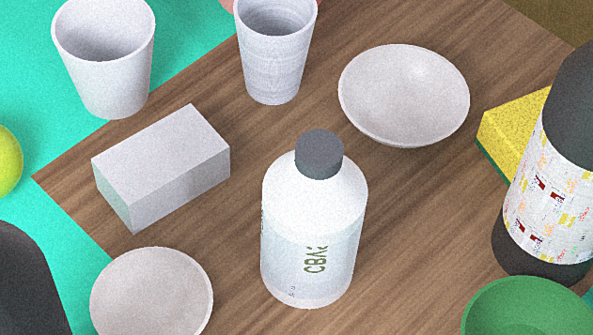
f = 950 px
Please report the distance between the lens and the block at (162, 168). No need to be exact. 70 centimeters
Say whether the cup at (271, 53) is located less than 100 centimeters from the camera that shot this. (yes/no) yes
does the spot at (108, 10) sit further than 200 centimeters away from the lens
(yes/no) no
Judging from the image, how far is the block at (162, 168) from the cup at (271, 53)? No need to be exact. 12 centimeters
Does the spot at (284, 316) fall at a range of less than 160 centimeters from the camera? (yes/no) yes
Estimate the distance between the camera and the spot at (542, 294). No need to be exact. 68 centimeters
